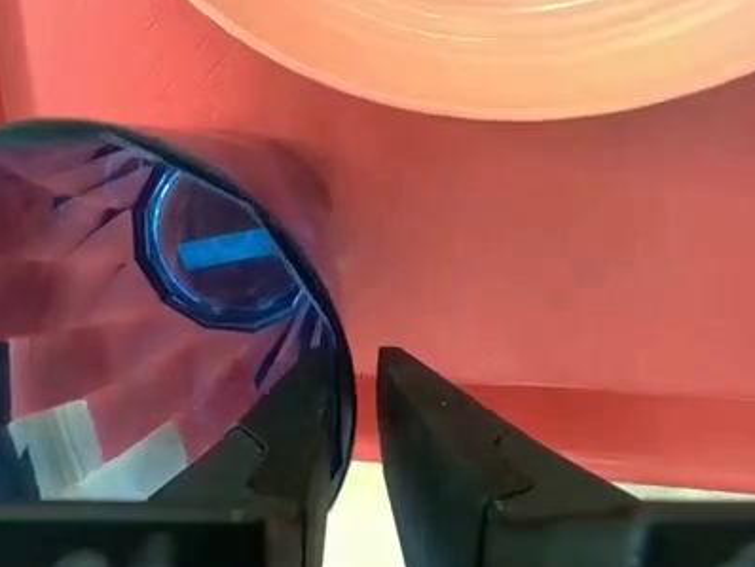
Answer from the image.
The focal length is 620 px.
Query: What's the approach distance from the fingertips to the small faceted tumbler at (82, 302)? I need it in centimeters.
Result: 3.8 cm
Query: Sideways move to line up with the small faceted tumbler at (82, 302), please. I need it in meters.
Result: Left 0.063 m
